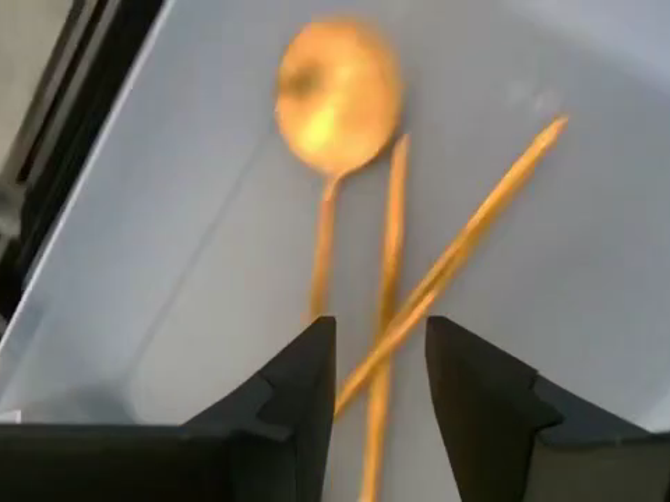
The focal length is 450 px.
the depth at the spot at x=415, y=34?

17.0 centimeters or so.

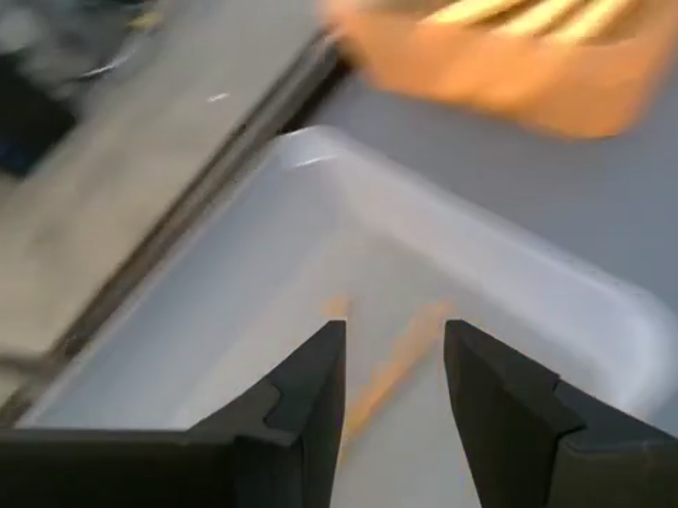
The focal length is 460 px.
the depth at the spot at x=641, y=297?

19.4 centimeters or so.

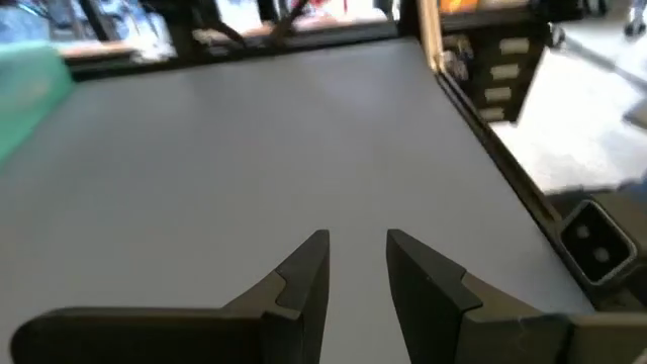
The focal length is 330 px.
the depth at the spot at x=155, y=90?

47.9 centimeters or so.

